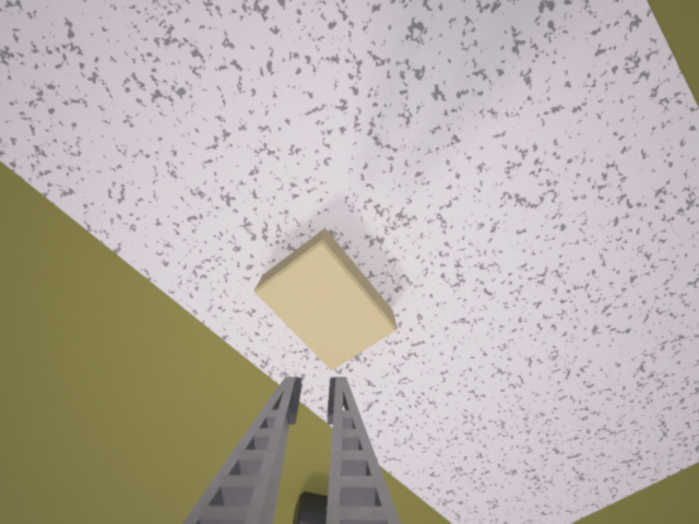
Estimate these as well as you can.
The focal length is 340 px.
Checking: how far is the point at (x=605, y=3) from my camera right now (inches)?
6.1 in

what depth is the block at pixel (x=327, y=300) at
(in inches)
7.2 in

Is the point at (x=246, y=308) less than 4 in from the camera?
Nope

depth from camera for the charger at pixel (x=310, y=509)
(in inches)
10.3 in

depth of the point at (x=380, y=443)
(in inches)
10.1 in

